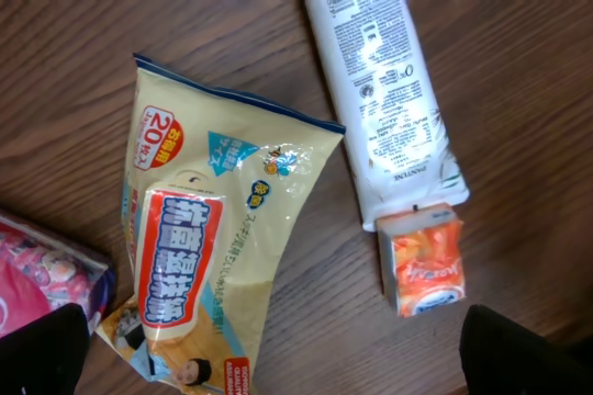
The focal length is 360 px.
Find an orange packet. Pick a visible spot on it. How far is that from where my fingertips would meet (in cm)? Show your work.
Where the fingertips would meet: at (264, 324), depth ~ 9.5 cm
Orange packet: at (418, 234), depth ~ 23.4 cm
Forward = object depth - fingertip depth = 23.4 - 9.5 = 13.9 cm
Right of the fingertips ~ 10.0 cm
Down from the fingertips ~ -1.0 cm
Distance = sqrt(forward**2 + right**2 + down**2) = sqrt(13.9**2 + 10.0**2 + (-1.0)**2) = 17.2 cm
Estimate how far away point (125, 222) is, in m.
0.230
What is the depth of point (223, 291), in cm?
24.9
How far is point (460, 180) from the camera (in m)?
0.240
